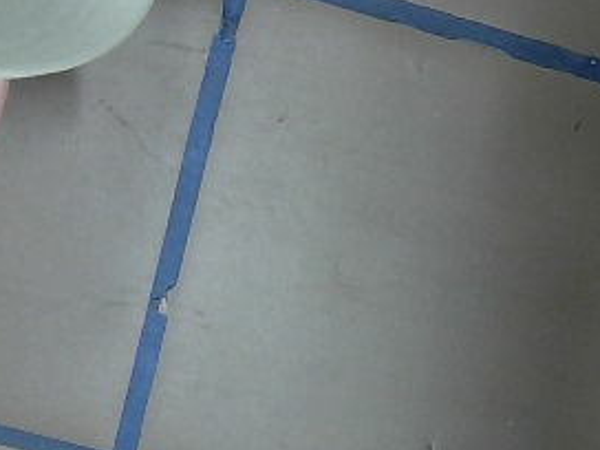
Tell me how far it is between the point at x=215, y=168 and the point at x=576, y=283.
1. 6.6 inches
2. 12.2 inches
1. 6.6 inches
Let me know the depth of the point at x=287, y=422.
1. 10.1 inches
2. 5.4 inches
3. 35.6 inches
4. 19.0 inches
4. 19.0 inches
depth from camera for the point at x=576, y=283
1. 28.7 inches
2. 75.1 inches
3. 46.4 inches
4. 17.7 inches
4. 17.7 inches
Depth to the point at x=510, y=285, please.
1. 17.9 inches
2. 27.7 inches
1. 17.9 inches
